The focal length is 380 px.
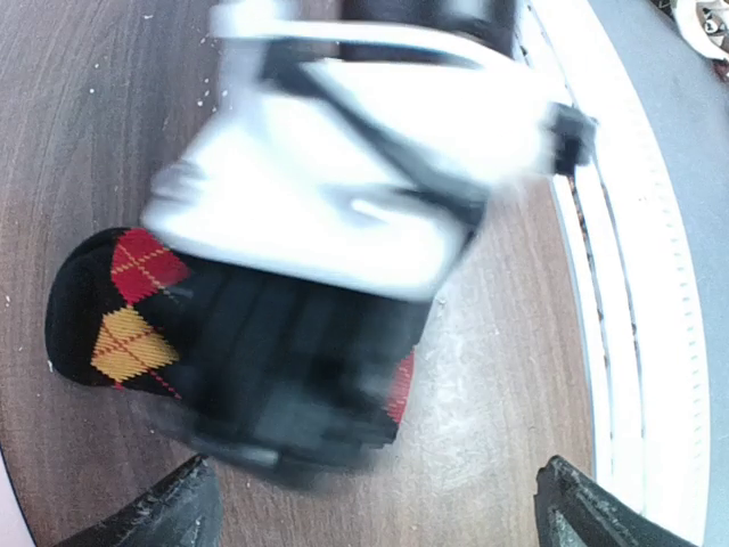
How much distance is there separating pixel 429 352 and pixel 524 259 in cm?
7.5

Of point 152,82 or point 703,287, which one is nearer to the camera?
point 152,82

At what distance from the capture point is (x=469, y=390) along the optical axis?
0.591 ft

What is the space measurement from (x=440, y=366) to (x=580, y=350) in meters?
0.088

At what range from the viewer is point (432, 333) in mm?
181

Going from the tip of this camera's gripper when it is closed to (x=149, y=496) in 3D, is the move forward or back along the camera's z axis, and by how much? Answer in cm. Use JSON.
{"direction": "back", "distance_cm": 2.6}

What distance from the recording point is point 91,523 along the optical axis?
131mm

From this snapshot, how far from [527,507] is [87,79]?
14.33 inches

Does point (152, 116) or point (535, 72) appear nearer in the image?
point (152, 116)

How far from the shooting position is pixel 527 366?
0.188 metres

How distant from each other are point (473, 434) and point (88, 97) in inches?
11.45

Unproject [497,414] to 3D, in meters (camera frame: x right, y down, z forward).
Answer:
(0.062, 0.065, 0.180)

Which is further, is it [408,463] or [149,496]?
[408,463]

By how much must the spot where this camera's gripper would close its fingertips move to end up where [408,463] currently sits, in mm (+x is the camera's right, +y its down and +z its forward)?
(15, 31, 75)

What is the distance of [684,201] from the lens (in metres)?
0.236

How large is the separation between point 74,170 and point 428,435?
0.234 metres

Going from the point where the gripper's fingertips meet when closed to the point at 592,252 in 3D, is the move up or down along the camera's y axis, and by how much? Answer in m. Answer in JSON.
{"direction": "up", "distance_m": 0.073}

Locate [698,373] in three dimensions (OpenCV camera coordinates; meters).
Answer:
(0.242, 0.066, 0.211)

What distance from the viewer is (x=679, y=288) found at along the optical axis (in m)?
0.218

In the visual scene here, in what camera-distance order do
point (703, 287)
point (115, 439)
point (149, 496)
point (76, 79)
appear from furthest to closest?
point (703, 287), point (76, 79), point (115, 439), point (149, 496)

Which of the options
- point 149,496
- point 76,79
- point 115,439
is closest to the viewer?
point 149,496

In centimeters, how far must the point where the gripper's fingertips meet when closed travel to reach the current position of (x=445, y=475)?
9.3

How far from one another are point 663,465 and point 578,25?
361 mm

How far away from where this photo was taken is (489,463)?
6.89 inches

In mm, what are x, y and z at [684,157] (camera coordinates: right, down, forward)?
(271, -111, 248)

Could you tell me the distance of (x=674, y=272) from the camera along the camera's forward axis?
0.720 ft

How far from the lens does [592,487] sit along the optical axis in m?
0.070
